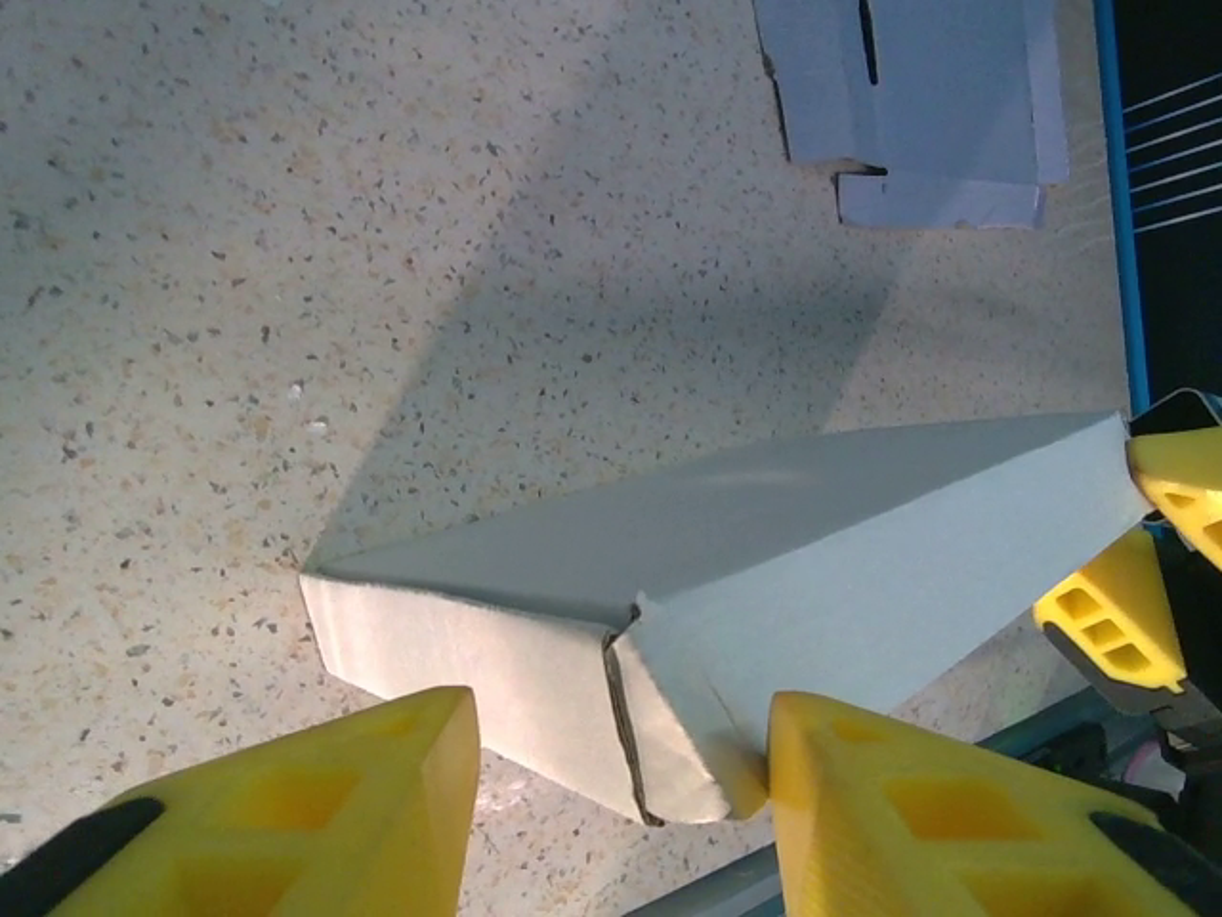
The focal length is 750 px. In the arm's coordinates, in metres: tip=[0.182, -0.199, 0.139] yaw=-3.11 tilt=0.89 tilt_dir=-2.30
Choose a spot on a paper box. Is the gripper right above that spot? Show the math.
Paper box: pixel (764, 554)
Spot straight below the gripper: (613, 728)
Error right in the image ≈ 0.027 m
Error up in the image ≈ 0.022 m
Image right, in the arm's axes = (cos(yaw), sin(yaw)) = (cos(-3.11), sin(-3.11)) = (-1.000, -0.032)
Image up, in the arm's axes = (-sin(yaw), cos(yaw)) = (0.032, -1.000)
Move = error right × image right + error up × image up = 0.027 × (-1.000, -0.032) + 0.022 × (0.032, -1.000) = (-0.026, -0.023) m
Target = tip + move = (0.182, -0.199) + (-0.026, -0.023) = (0.156, -0.222) m
Length of the move = √((-0.026)² + (-0.023)²) = 0.035 m
Lined up (within 0.02 m)? 0.035 ≥ 0.02, so no
